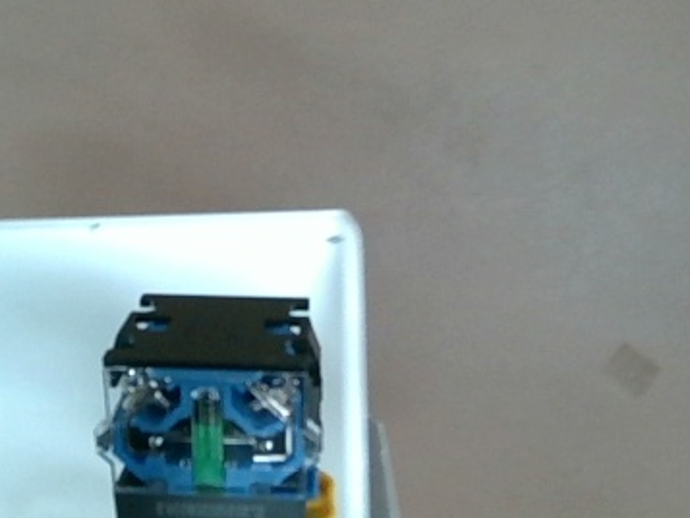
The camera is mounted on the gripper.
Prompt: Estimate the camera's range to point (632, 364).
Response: 19.3in.

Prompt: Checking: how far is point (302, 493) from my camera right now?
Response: 5.0in.

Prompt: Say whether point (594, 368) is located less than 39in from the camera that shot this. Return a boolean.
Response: True

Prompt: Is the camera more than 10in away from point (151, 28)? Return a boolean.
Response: True

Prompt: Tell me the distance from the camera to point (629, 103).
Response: 19.1in.

